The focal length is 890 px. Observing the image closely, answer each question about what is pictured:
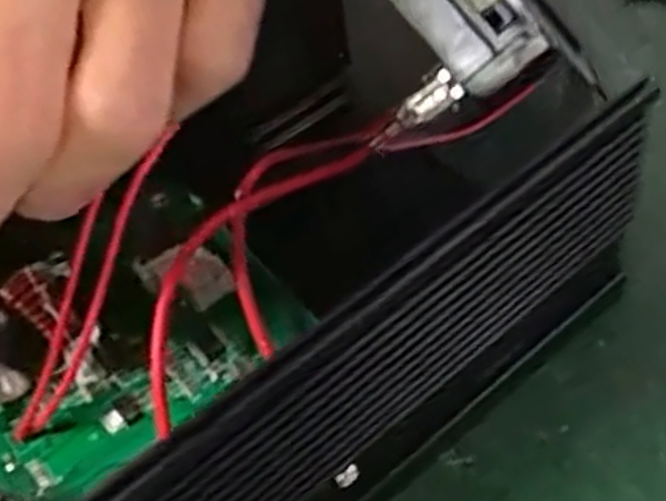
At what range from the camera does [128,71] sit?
0.484 ft

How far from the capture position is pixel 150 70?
14.9cm

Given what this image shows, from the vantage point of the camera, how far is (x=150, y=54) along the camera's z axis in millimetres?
149

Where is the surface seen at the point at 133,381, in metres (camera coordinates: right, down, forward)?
(-0.040, 0.027, 0.186)

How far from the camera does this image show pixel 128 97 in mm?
148

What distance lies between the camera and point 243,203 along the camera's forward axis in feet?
0.60

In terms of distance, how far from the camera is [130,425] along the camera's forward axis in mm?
180

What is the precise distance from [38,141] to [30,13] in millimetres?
19

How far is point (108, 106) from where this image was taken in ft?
0.48

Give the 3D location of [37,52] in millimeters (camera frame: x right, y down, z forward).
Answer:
(-45, -30, 143)

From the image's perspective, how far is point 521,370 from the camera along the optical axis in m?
0.17

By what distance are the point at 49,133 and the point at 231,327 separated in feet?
0.21

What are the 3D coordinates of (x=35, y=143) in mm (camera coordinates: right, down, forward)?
(-45, -16, 143)

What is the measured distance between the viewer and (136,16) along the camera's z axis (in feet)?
0.49
